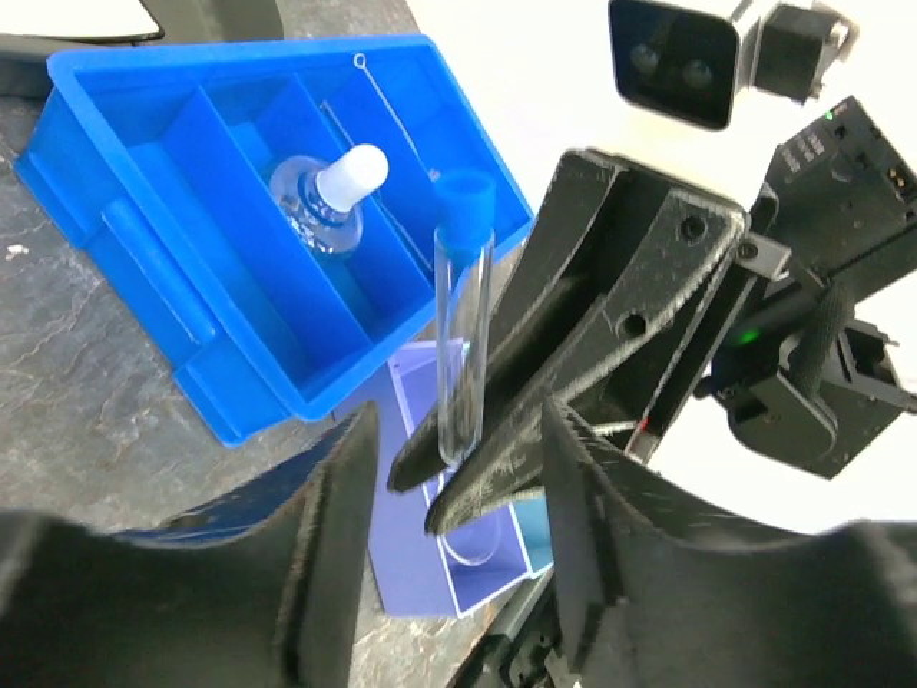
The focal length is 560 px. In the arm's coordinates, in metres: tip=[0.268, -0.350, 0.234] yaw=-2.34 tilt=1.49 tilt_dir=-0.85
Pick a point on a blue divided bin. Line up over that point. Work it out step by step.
Blue divided bin: pixel (158, 146)
Spot straight below the gripper: (442, 424)
Gap right in the image ≈ -0.069 m
Gap up in the image ≈ 0.230 m
Image right, in the arm's axes = (cos(yaw), sin(yaw)) = (cos(-2.34), sin(-2.34)) = (-0.696, -0.718)
Image up, in the arm's axes = (-sin(yaw), cos(yaw)) = (0.718, -0.696)
Move = gap right * image right + gap up * image up = -0.069 * (-0.696, -0.718) + 0.230 * (0.718, -0.696) = (0.213, -0.111) m
Target = tip + move = (0.268, -0.350) + (0.213, -0.111) = (0.481, -0.461) m
Length of the move = sqrt(0.213^2 + (-0.111)^2) = 0.240 m
Lined up already (within 0.02 m)? 0.240 >= 0.02, so no
